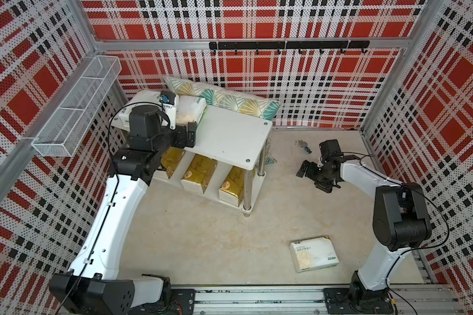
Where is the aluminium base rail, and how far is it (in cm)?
(224, 313), 74.3 cm
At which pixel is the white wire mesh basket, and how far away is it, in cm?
(60, 135), 69.7 cm
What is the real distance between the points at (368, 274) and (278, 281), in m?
0.29
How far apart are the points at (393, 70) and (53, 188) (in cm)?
130.4
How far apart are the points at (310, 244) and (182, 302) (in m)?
0.45
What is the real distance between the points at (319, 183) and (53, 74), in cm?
93.6
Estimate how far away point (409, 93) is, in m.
0.96
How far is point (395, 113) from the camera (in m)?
1.05
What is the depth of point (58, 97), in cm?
73.4
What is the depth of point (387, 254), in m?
0.54
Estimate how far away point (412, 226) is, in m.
0.50
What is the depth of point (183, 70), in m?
1.03
